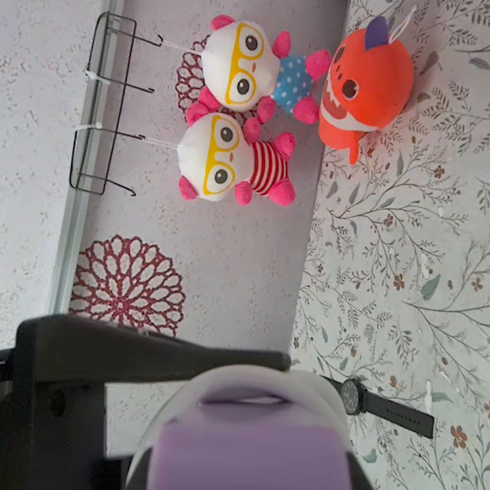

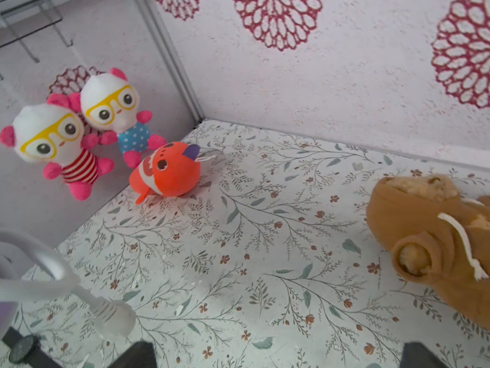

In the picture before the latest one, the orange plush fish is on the right.
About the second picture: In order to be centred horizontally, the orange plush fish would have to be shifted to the right.
